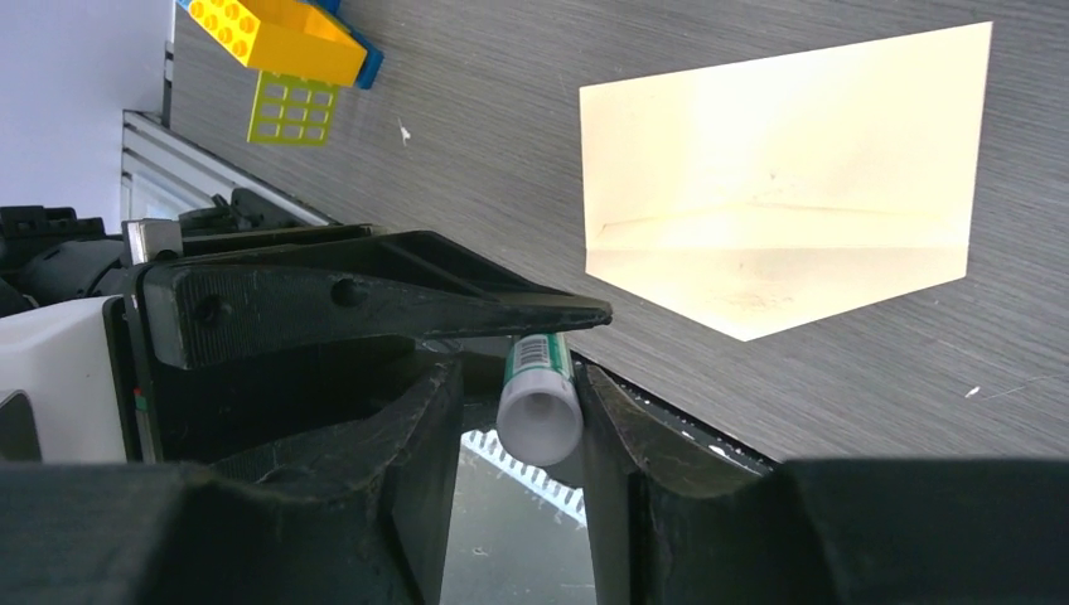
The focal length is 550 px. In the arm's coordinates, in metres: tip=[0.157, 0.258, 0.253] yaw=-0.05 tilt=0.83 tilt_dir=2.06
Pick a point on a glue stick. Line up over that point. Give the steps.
Glue stick: at (540, 416)
Where the gripper would land: (702, 275)
Gap right in the image ≈ 0.018 m, after correcting for the viewing angle (in raw pixels, the point is left of the landing spot)
Gap up in the image ≈ -0.001 m
Image right, in the arm's axes = (cos(yaw), sin(yaw)) = (cos(-0.05), sin(-0.05)) = (0.999, -0.050)
Image up, in the arm's axes = (-sin(yaw), cos(yaw)) = (0.050, 0.999)
Move = gap right × image right + gap up × image up = 0.018 × (0.999, -0.050) + (-0.001) × (0.050, 0.999) = (0.018, -0.002) m
Target = tip + move = (0.157, 0.258) + (0.018, -0.002) = (0.175, 0.256) m
Distance to move = √(0.018² + (-0.002)²) = 0.018 m
Lined up before the move (within 0.02 m)? 0.018 < 0.02, so yes
